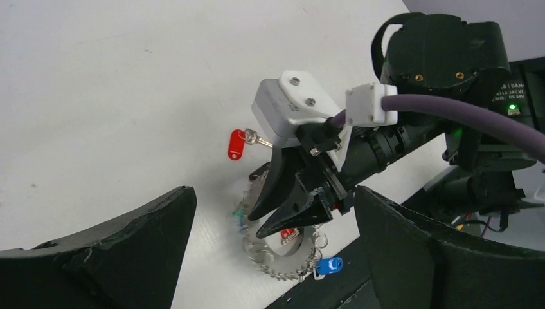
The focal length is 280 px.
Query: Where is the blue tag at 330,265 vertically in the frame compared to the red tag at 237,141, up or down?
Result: Down.
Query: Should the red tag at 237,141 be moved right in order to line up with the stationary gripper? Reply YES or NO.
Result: YES.
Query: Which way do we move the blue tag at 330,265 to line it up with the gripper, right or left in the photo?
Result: Left.
